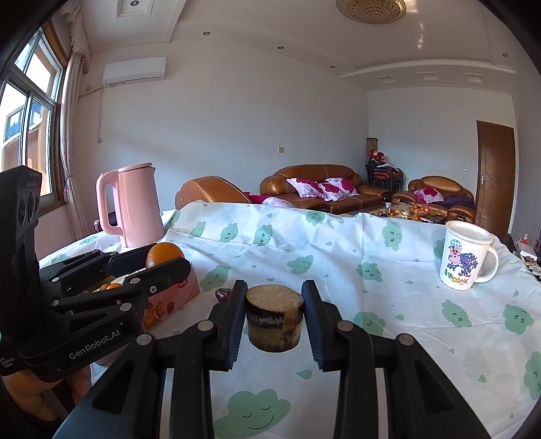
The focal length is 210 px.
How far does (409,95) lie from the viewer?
9.612 ft

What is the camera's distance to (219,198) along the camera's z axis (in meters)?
1.383

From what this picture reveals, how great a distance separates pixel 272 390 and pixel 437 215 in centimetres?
242.4

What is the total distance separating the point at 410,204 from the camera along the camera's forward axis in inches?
101.87

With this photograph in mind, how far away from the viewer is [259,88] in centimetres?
251.0

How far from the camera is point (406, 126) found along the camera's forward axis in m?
3.260

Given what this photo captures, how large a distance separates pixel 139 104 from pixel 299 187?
2321 millimetres

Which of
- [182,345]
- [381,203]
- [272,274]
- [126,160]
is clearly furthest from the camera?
[381,203]

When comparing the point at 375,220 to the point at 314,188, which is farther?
the point at 314,188

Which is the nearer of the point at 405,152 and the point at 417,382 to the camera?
the point at 417,382

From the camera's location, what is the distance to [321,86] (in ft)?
10.090

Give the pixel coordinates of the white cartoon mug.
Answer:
(465, 258)

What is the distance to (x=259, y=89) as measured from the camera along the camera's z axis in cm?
252.3

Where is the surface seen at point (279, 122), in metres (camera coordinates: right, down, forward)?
(0.096, -1.675, 2.847)

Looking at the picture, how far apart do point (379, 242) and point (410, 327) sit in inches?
8.54

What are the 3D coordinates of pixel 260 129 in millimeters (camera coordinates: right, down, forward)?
(-181, -1478, 2722)

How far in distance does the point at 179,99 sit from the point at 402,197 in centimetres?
358.9

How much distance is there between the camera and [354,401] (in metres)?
0.040
